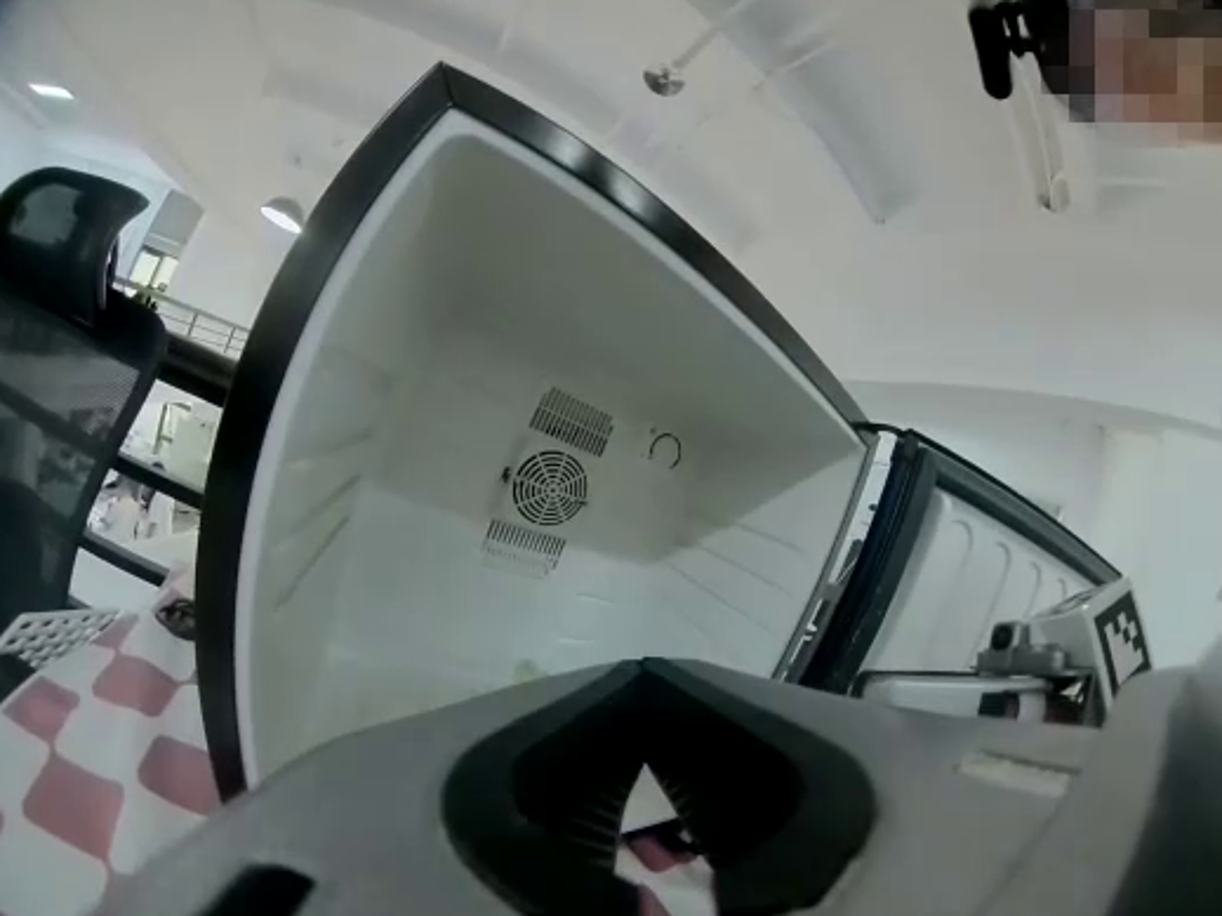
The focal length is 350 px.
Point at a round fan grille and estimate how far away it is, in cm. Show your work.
Position in the image: (549, 486)
Opposite edges: (549, 450), (549, 526)
Apparent size = 526 - 450 = 76 px
Real size ~ 8.6 cm
Distance = focal length * real size / apparent size = 350 * 8.6 / 76 = 39.6 cm
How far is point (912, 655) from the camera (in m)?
0.257
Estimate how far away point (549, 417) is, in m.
0.371
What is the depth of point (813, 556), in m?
0.308
